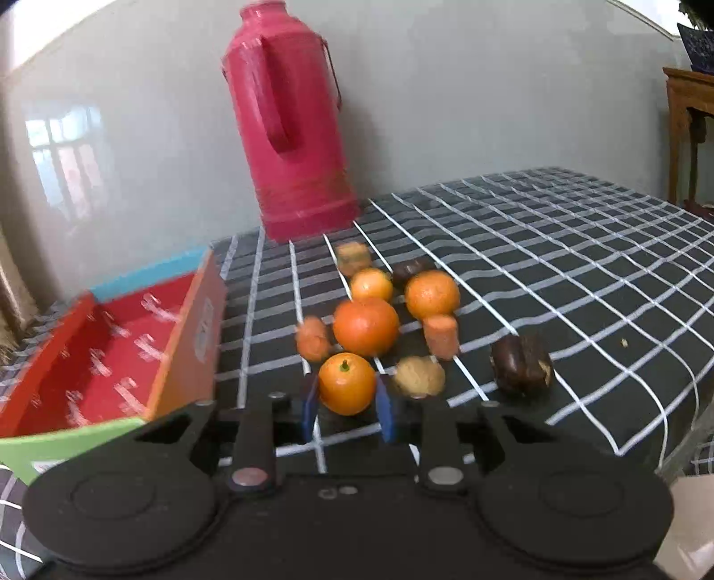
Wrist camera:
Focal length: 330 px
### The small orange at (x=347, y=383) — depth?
Roughly 140 millimeters.

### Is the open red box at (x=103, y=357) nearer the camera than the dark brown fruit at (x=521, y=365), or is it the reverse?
The dark brown fruit.

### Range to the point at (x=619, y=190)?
Roughly 419 millimeters.

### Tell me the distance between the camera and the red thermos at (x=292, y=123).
Roughly 361 millimeters.

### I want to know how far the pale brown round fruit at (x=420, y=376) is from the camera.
Roughly 164 millimeters.

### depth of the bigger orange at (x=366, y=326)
Roughly 197 millimeters.

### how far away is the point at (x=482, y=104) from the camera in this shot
Roughly 525 millimeters.

